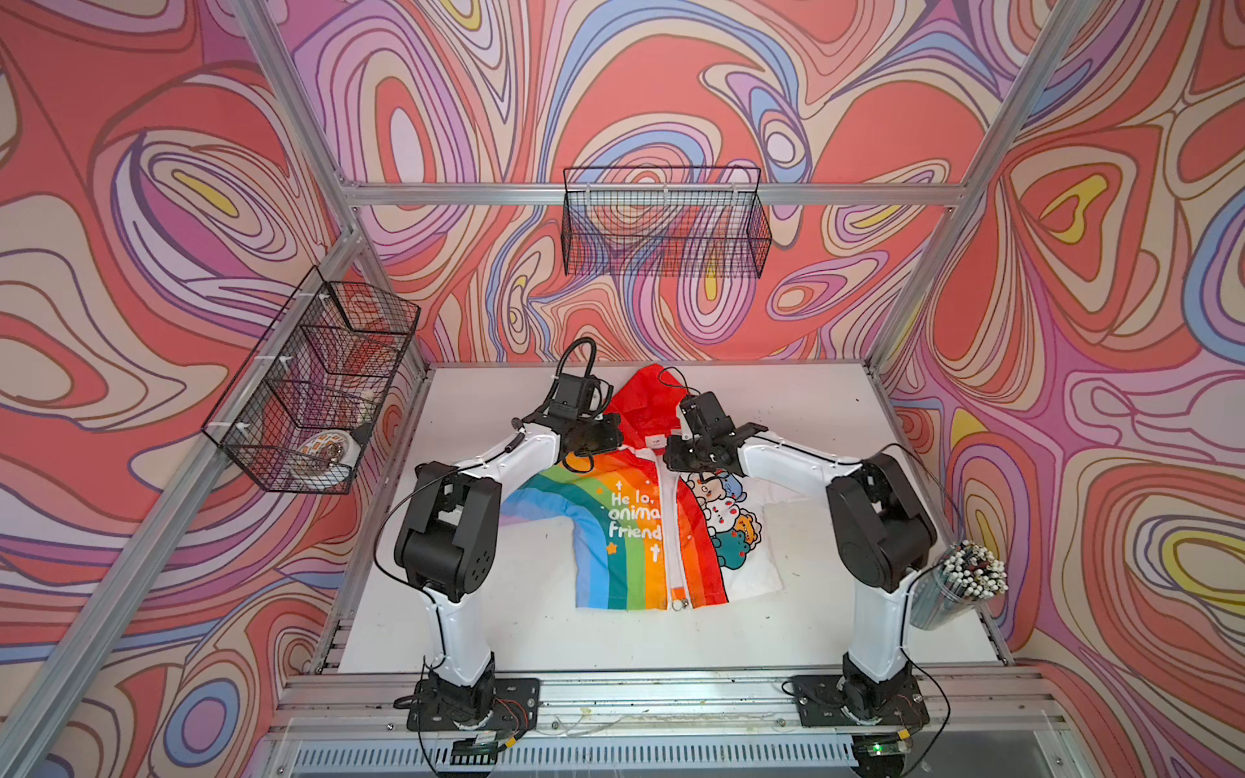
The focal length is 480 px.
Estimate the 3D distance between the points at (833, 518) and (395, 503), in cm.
84.3
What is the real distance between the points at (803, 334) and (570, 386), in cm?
70.5
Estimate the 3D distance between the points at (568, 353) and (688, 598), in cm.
48.3
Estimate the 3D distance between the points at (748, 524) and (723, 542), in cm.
6.0
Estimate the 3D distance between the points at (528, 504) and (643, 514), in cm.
23.1
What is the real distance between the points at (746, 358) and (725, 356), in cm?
5.7
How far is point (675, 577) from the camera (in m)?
0.883
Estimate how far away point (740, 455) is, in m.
0.700
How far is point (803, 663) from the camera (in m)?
0.791
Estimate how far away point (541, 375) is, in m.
0.777
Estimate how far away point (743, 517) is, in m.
0.935
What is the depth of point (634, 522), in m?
0.942
